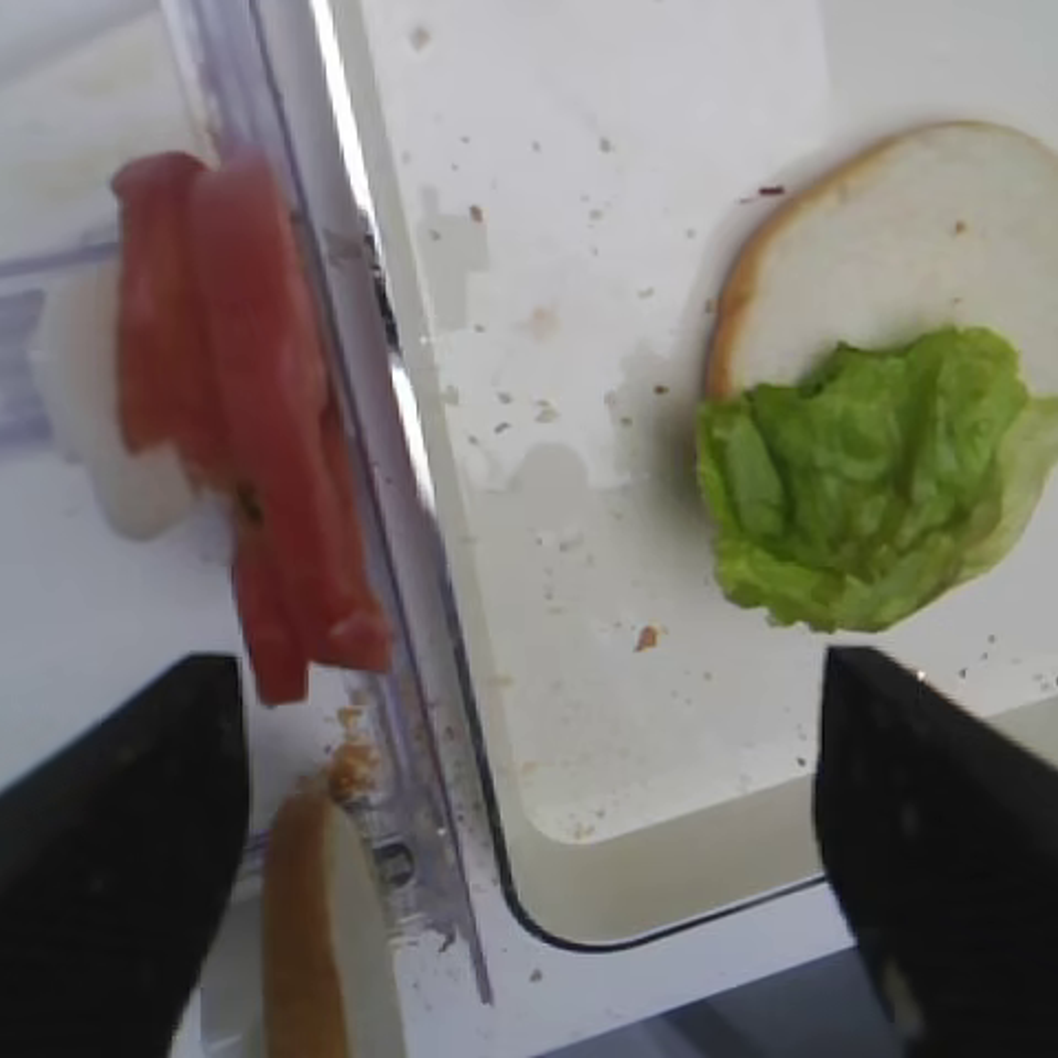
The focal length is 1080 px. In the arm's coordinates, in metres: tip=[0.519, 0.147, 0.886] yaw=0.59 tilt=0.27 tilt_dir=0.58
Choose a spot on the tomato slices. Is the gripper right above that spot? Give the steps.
Tomato slices: pixel (247, 419)
Spot straight below the gripper: (384, 426)
Offset right in the picture ≈ -0.027 m
Offset up in the picture ≈ 0.024 m
Picture right, in the arm's axes = (cos(yaw), sin(yaw)) = (cos(0.59), sin(0.59)) = (0.831, 0.556)
Picture up, in the arm's axes = (-sin(yaw), cos(yaw)) = (-0.556, 0.831)
Move = offset right · picture right + offset up · picture up = -0.027 · (0.831, 0.556) + 0.024 · (-0.556, 0.831) = (-0.036, 0.005) m
Target = tip + move = (0.519, 0.147) + (-0.036, 0.005) = (0.483, 0.152) m
Length of the move = √((-0.036)² + 0.005²) = 0.036 m
Lined up (within 0.02 m)? 0.036 ≥ 0.02, so no
